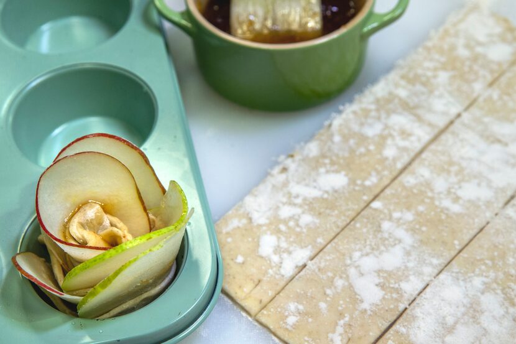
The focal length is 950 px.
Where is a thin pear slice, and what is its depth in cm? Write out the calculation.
Location: (131, 247)
Edges: (65, 290), (187, 202)
Apparent span = √((187 − 65)² + (290 − 202)²) = 150 px
Physical span ≈ 6.0 cm
Distance = focal length × physical span / apparent span = 950 × 6.0 / 150 = 38.0 cm
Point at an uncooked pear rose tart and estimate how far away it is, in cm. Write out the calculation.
Location: (104, 229)
Edges: (96, 316), (114, 136)
Apparent span = √((114 − 96)² + (316 − 136)²) = 181 px
Physical span ≈ 7.5 cm
Distance = focal length × physical span / apparent span = 950 × 7.5 / 181 = 39.4 cm
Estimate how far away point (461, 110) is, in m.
0.486
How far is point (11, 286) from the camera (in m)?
0.395
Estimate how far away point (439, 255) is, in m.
0.432
